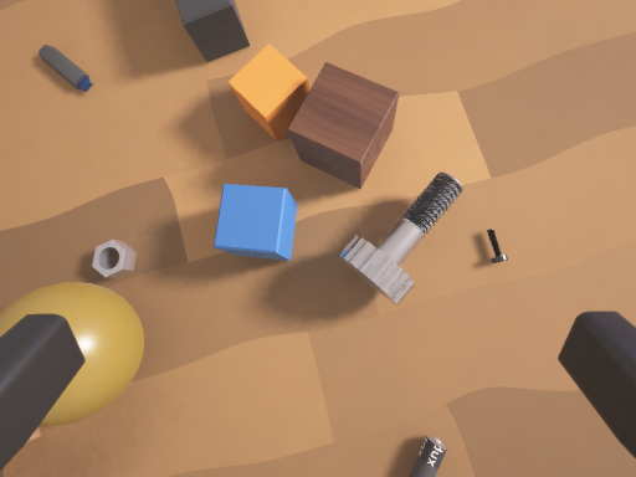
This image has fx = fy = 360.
Input: How far does the camera sit from the block @ (256, 221)?
[A] 290 millimeters
[B] 474 millimeters
[C] 178 millimeters
[D] 109 millimeters
Output: C
Input: How far from the camera would you say the nut @ (106, 257) is?
[A] 215 millimeters
[B] 394 millimeters
Output: A
Input: Depth difference? the plug @ (65, 67) vs. the bolt @ (401, 240).
[A] 66 millimeters
[B] 101 millimeters
Output: A
Input: How far back from the lens is the cube @ (343, 124)?
[A] 107 millimeters
[B] 41 millimeters
[C] 66 millimeters
[D] 173 millimeters
Output: D
Input: Looking at this photo, what's the depth of the spot at pixel (508, 440)?
[A] 178 millimeters
[B] 122 millimeters
Output: A
Input: What's the z-distance of the ball @ (98, 339) from the camera?
[A] 318 millimeters
[B] 159 millimeters
Output: B
